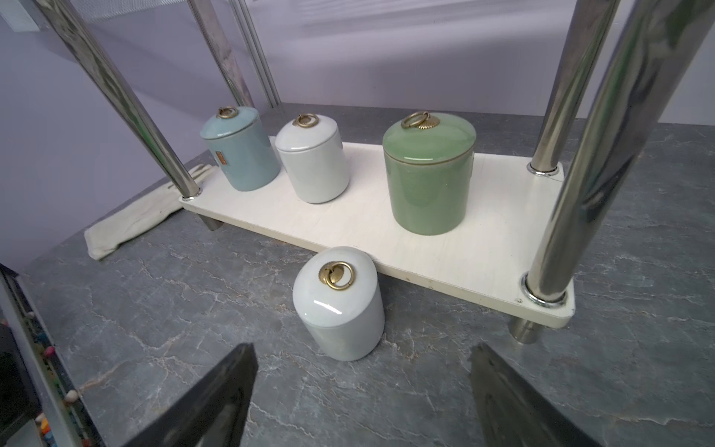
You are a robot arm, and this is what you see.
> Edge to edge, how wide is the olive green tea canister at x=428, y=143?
Looks like 7.4 cm.
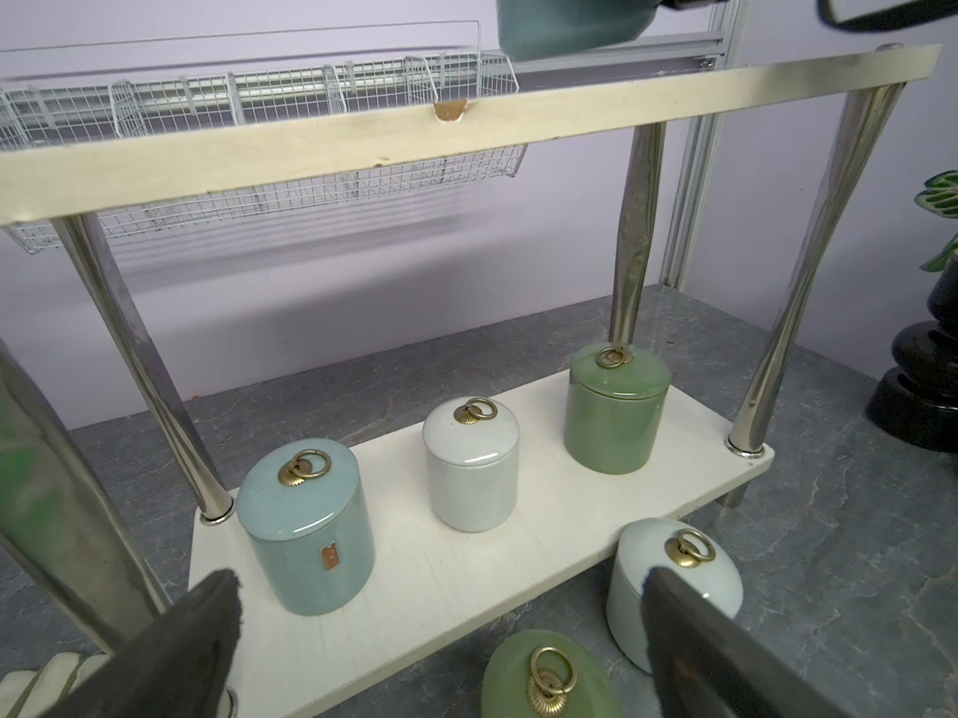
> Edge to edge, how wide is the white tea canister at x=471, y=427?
Looks like 6.8 cm.
